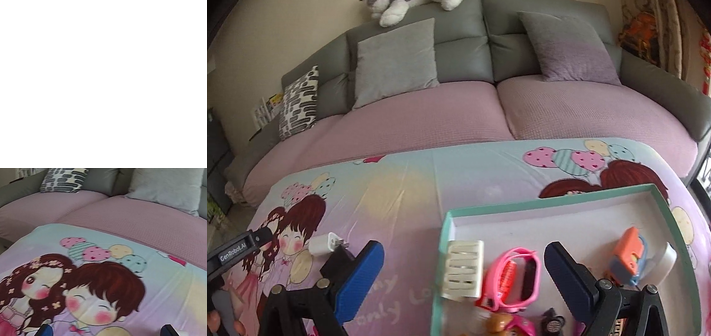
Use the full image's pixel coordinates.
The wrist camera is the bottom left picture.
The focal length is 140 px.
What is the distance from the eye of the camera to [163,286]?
253mm

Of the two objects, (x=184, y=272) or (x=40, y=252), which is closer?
(x=184, y=272)

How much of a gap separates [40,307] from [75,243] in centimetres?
18.7

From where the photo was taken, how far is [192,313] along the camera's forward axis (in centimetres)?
20.2

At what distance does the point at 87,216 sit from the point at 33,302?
1.287 feet

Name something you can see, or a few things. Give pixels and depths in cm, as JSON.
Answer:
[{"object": "cartoon cloth", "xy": [188, 294], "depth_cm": 23.6}]

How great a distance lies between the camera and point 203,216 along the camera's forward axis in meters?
0.670

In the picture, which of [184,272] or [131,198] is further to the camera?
[131,198]

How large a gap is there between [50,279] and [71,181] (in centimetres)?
82.2

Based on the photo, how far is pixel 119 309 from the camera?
0.214 m

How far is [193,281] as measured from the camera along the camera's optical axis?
0.868 ft

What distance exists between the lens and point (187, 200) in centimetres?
61.9

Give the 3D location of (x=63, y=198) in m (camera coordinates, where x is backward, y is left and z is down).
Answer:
(-0.792, 0.228, -0.328)

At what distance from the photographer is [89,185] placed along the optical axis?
3.151 feet

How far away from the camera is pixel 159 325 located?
190 mm

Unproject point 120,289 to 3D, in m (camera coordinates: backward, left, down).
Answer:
(-0.245, -0.030, 0.066)

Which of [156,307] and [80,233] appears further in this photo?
[80,233]

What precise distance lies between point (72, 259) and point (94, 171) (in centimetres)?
87.9
